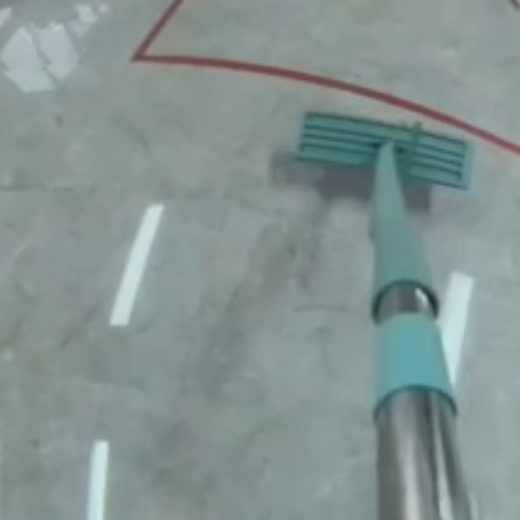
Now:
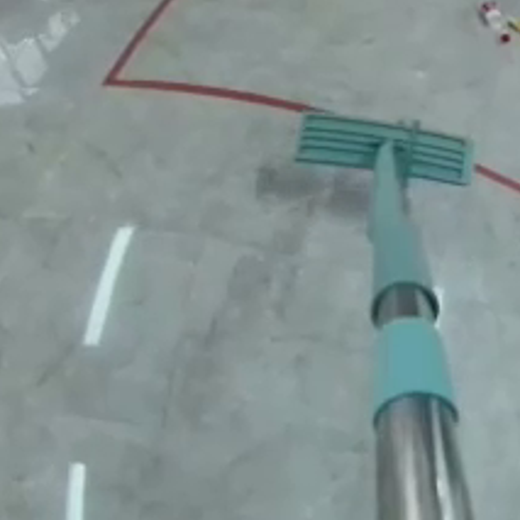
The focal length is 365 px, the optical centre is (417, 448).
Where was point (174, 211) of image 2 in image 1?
[202, 182]
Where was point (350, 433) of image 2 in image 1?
[370, 407]
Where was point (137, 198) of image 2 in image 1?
[165, 168]
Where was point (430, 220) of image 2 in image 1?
[459, 199]
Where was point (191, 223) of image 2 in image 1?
[218, 194]
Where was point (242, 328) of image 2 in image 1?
[265, 297]
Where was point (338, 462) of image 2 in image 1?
[357, 437]
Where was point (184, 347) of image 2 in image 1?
[206, 315]
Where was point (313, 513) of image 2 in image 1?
[329, 488]
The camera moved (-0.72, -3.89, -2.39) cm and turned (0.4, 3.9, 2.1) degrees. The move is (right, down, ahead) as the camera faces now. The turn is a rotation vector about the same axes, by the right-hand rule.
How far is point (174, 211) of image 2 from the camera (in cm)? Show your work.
Match in image 1: (202, 182)
Lens distortion: too large to triangulate
Depth by eye: about 53.8 cm
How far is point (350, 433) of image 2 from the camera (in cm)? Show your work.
Match in image 1: (370, 407)
Lens distortion: small
Without the rotation = (370, 407) rotated by (-0.4, -3.9, -2.1) degrees = (343, 411)
Shift in y = 411 - 433 = -22 px
Pixels from centre = 411 - 448 = -37 px
Depth = (focal length * move down - pixels from centre * move ahead) / shift = (365 * (-3.89) - (-37) * (-2.39)) / (-22) = (-1419.85 - 88.43) / (-22) = -1508.28 / (-22) = 68.6 cm
